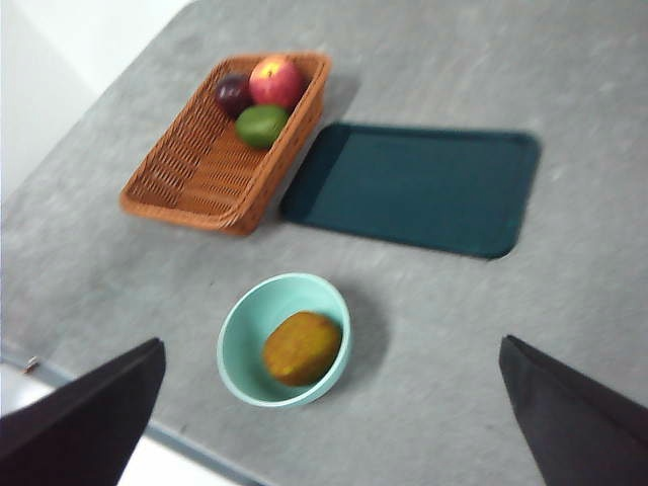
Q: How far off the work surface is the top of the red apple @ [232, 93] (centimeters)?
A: 7.3
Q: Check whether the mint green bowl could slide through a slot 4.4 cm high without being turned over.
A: no
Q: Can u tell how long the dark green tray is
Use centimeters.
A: 26.7
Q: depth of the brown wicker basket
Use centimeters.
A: 62.5
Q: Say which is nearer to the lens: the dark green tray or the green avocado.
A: dark green tray
